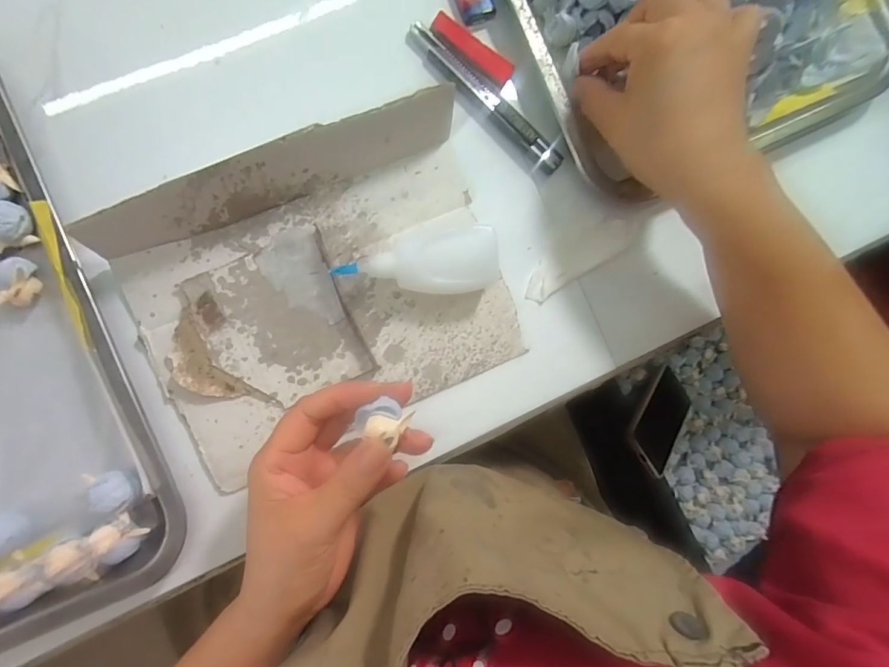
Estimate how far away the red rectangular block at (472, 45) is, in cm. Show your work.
Opposite edges: (433, 19), (509, 79)
True size across the view: about 6.6 cm
Size in the image = sqrt((509 - 433)^2 + (79 - 19)^2) = 97 px
Focal length: about 450 px
Distance from the camera = focal length * true size / size in the image = 450 * 6.6 / 97 = 30.6 cm
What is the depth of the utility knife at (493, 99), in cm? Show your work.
Opposite edges: (416, 21), (556, 170)
True size across the view: about 13.9 cm
Size in the image = sqrt((556 - 416)^2 + (170 - 21)^2) = 204 px
Distance from the camera = focal length * true size / size in the image = 450 * 13.9 / 204 = 30.7 cm
